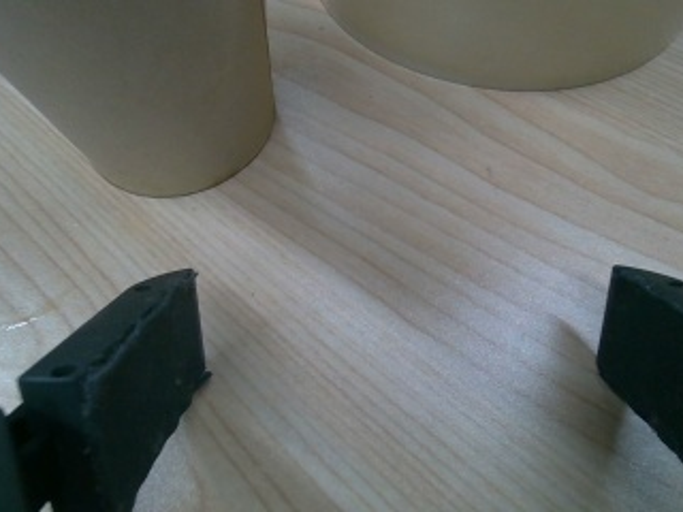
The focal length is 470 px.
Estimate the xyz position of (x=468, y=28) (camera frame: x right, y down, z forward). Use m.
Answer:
(0.034, -0.061, 0.122)

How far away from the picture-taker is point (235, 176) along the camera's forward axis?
0.12 metres

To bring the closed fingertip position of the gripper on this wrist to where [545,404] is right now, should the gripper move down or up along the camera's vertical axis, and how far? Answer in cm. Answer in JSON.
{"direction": "down", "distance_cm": 2.4}

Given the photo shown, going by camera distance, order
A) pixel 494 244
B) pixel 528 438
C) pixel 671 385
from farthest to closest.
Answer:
pixel 494 244 → pixel 528 438 → pixel 671 385

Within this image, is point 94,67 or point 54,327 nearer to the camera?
point 94,67

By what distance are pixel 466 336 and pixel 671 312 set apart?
4.1cm

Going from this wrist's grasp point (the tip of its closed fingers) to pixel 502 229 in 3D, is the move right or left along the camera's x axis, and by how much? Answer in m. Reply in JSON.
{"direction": "right", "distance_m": 0.027}

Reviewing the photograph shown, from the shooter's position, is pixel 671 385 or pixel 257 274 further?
pixel 257 274

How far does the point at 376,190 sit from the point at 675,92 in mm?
97

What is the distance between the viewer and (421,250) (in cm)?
11.2

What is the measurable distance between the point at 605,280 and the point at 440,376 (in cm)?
4.6

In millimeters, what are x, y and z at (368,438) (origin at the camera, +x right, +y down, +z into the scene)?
(5, 36, 92)

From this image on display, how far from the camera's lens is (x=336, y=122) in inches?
5.19

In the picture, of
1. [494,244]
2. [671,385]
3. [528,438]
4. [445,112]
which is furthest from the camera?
[445,112]

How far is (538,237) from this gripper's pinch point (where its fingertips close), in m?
0.04

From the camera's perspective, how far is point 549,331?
10.1 centimetres

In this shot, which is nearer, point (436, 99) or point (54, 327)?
point (54, 327)

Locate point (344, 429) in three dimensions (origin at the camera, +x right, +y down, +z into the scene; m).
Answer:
(0.001, 0.035, 0.093)

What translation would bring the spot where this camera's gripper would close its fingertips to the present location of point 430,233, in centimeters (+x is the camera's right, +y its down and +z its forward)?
(0.9, -1.2, 0.2)

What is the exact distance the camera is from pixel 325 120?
0.13 meters

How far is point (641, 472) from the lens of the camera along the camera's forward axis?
0.09 metres

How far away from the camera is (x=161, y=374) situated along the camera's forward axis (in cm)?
6.8

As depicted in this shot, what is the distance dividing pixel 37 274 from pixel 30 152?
1.57 inches

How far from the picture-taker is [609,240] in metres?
0.11

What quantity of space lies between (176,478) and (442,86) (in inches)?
4.80

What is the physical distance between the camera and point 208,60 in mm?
93

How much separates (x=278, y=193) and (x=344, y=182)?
0.02m
